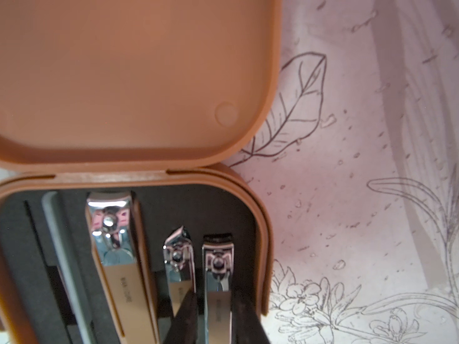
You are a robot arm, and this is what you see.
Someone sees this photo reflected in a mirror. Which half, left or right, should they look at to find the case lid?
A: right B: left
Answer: A
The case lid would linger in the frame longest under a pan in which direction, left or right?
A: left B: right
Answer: A
